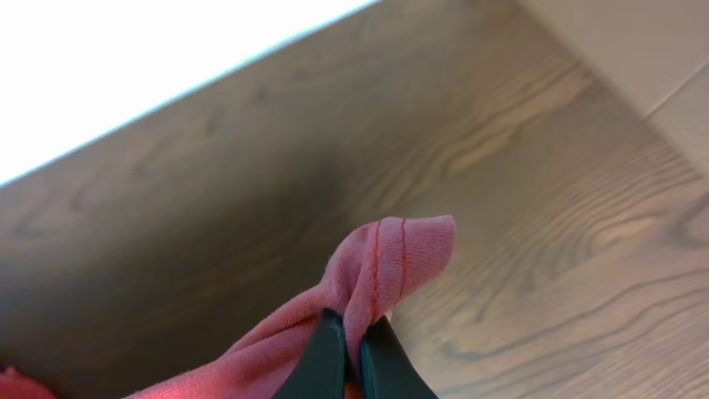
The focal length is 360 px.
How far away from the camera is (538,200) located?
468 millimetres

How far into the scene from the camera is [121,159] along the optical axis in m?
0.573

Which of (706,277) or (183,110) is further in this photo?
(183,110)

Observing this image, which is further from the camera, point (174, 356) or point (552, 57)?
point (552, 57)

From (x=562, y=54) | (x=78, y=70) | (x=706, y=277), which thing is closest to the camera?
(x=706, y=277)

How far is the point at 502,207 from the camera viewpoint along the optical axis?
47.0 cm

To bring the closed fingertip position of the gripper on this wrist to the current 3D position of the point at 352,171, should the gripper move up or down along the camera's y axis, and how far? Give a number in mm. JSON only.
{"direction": "up", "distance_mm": 73}

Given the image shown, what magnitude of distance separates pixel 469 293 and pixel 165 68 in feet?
1.762

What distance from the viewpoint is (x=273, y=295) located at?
0.467m

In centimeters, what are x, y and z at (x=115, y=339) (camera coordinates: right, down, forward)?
(-31.2, 18.8, 47.2)

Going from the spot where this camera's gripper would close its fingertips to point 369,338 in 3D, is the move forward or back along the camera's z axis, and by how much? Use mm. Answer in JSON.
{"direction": "back", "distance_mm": 22}

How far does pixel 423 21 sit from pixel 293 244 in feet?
1.379

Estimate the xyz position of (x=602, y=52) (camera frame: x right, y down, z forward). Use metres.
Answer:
(0.358, -0.207, 0.508)

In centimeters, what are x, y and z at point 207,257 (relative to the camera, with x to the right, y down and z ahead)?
(-19.9, 8.3, 49.6)

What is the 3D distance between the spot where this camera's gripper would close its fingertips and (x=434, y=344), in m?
0.371

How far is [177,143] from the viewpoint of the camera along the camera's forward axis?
0.569 m

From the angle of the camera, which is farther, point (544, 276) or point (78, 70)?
point (78, 70)

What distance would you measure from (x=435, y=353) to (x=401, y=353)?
39.7cm

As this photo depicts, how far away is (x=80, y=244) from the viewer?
0.529 meters

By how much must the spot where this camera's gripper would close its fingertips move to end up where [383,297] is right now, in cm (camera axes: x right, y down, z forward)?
(0.8, -1.2, -1.3)

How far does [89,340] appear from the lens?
47.6 centimetres

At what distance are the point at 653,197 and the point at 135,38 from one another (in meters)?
0.707

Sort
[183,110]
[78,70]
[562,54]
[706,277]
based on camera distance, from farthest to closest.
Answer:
1. [183,110]
2. [562,54]
3. [78,70]
4. [706,277]

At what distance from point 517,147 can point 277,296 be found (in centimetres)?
38.2

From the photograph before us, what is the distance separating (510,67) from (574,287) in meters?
0.328

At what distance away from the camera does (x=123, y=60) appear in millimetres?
500

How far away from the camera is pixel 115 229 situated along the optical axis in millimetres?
529
